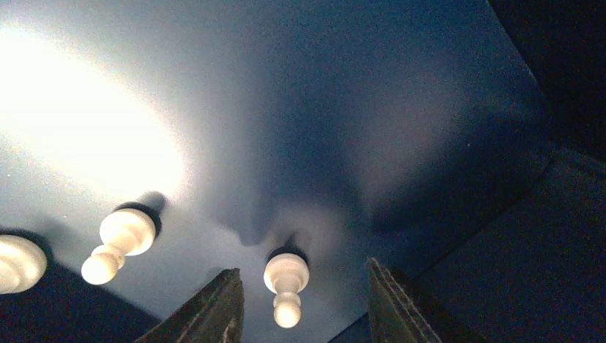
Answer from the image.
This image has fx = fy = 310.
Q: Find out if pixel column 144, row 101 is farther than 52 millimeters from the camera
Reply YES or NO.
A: YES.
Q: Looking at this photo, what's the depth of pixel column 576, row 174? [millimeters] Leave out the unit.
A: 98
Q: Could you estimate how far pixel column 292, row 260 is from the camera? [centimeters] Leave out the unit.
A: 10.9
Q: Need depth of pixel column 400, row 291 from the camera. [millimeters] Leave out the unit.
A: 76
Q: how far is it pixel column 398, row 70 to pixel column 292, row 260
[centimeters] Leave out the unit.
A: 7.0
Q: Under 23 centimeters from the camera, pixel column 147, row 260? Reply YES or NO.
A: YES.
